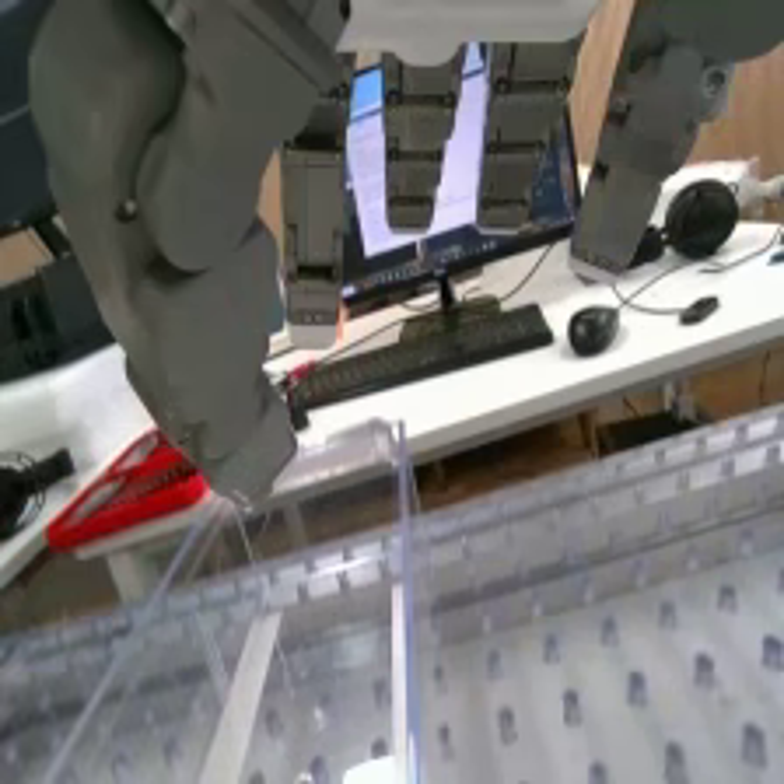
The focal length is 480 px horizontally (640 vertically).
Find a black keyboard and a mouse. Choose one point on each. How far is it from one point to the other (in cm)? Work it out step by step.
Black keyboard: at (474, 341), depth ≈ 76.7 cm
Mouse: at (593, 330), depth ≈ 63.2 cm
Gap in the image plane ≈ 13.6 cm
Depth gap = 76.7 − 63.2 = 13.5 cm
Straight-line distance = √(gap in the image plane² + depth gap²) = √(13.6² + 13.5²) = 19.2 cm
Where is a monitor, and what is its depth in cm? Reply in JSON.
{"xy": [379, 264], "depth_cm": 92.9}
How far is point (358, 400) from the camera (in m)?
0.746
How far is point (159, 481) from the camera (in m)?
0.644
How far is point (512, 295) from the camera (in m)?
1.004
